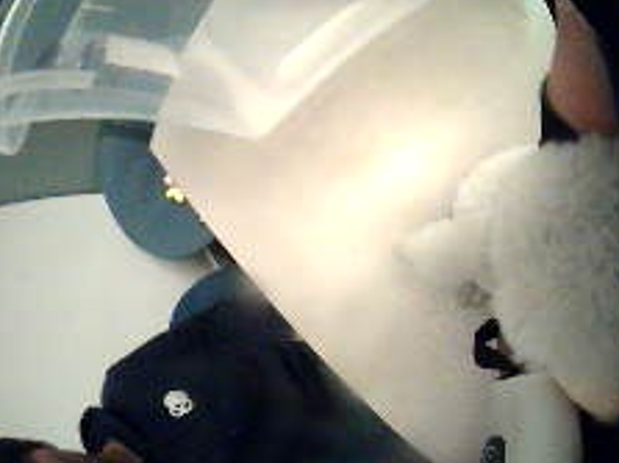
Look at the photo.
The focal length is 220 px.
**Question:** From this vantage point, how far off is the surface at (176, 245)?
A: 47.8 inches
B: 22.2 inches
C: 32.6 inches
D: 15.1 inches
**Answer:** C: 32.6 inches

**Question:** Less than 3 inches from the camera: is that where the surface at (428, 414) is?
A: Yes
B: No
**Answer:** B: No

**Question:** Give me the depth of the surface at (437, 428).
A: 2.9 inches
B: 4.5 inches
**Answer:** B: 4.5 inches

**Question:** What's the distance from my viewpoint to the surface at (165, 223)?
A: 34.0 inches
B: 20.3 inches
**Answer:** A: 34.0 inches

